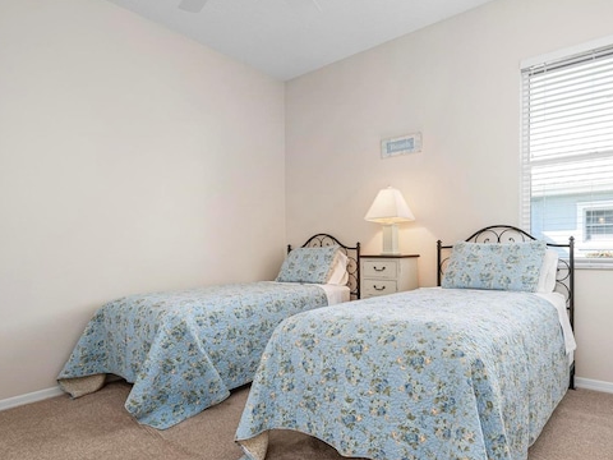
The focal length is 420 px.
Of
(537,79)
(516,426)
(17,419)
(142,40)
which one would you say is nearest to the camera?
(516,426)

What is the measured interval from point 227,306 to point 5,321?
1374mm

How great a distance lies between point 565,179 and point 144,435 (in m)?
3.09

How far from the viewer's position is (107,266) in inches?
128

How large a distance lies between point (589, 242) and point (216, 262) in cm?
301

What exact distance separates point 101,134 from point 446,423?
10.0ft

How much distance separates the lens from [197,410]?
2.49 m

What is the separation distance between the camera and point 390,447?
1.47 meters

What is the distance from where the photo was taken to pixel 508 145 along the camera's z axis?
3.06 metres

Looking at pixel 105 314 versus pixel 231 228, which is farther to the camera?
pixel 231 228

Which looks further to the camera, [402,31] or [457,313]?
[402,31]

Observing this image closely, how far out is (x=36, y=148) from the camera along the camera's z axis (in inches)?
116

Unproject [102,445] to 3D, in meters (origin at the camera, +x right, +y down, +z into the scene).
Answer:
(-1.01, 1.08, 2.14)

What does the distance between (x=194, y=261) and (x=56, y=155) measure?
132cm

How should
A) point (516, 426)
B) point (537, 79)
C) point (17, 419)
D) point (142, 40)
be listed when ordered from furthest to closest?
point (142, 40), point (537, 79), point (17, 419), point (516, 426)

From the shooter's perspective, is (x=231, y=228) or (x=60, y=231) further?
(x=231, y=228)

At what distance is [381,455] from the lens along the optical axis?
1.50 m

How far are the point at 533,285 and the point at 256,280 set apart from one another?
264cm

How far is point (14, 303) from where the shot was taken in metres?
2.80

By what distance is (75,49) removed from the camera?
3151 mm

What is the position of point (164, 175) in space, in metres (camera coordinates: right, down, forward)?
(-1.18, -0.45, 3.63)

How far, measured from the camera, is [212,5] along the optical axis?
3.31 meters

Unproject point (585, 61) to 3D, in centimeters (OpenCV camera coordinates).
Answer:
(191, -114, 279)
